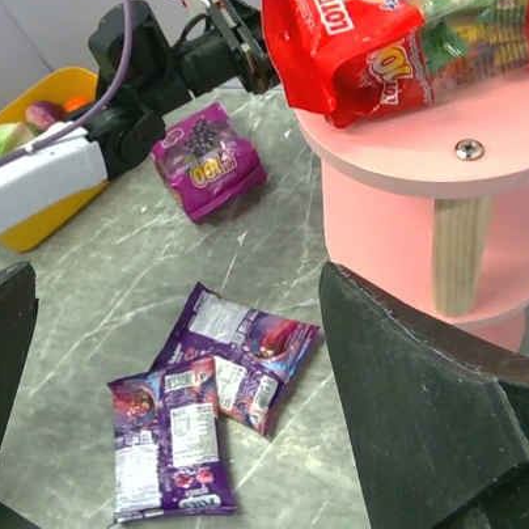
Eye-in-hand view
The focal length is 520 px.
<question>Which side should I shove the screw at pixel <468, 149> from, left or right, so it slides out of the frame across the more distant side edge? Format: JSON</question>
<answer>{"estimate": "right"}</answer>
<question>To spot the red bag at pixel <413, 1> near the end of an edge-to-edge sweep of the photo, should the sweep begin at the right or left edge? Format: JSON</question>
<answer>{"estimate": "left"}</answer>
